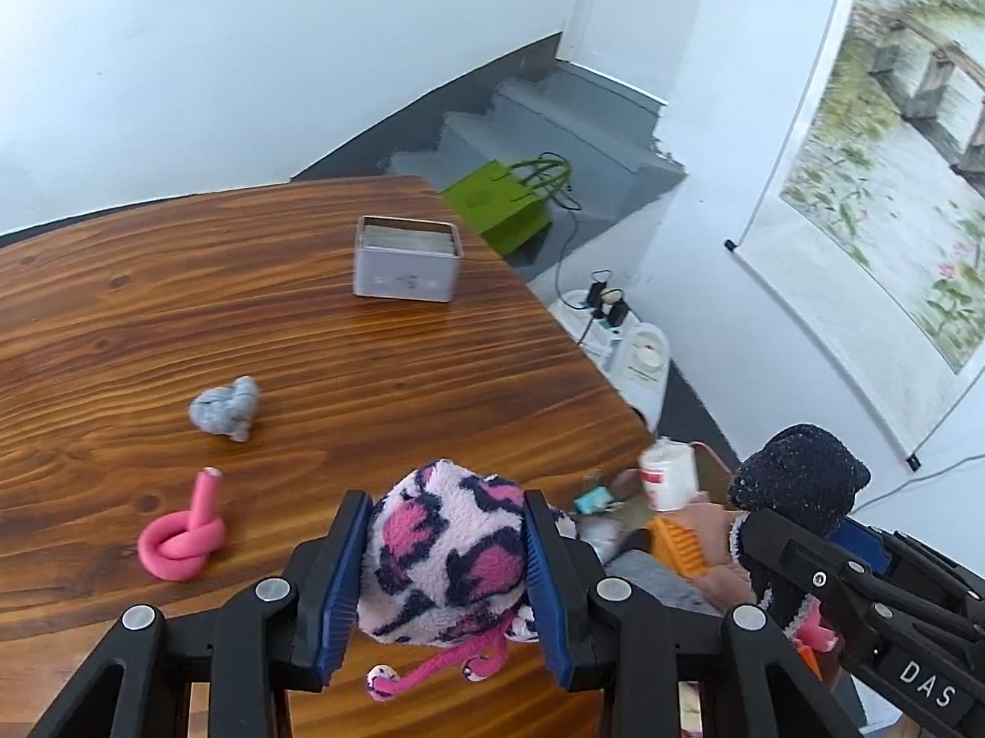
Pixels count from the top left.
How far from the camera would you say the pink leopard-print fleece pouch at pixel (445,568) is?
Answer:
about 9.2 centimeters
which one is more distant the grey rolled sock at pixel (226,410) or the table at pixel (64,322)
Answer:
the table
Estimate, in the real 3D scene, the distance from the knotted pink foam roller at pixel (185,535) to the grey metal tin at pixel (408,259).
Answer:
about 32.9 centimeters
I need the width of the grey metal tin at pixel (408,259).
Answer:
about 10.9 centimeters
